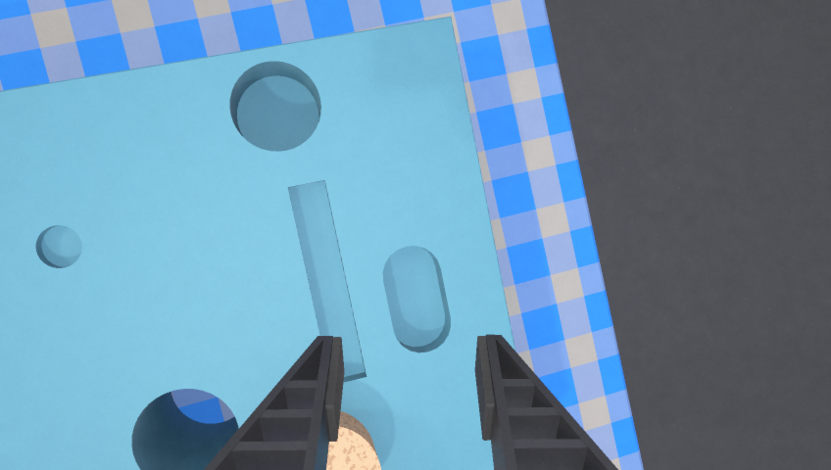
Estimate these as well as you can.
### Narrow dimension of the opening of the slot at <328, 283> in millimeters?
Around 14 mm

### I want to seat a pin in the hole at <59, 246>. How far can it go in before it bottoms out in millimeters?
Around 6 mm

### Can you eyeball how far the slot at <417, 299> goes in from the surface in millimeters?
Around 11 mm

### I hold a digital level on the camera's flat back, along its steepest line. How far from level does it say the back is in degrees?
Around 10°

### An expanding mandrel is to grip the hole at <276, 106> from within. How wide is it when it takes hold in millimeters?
Around 34 mm

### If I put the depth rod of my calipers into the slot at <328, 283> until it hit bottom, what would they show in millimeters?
Around 8 mm

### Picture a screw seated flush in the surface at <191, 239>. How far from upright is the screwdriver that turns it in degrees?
Around 0°

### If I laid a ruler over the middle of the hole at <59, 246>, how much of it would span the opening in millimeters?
Around 16 mm

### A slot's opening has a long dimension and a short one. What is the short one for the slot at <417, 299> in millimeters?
Around 24 mm

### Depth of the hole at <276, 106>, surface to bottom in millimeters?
Around 31 mm

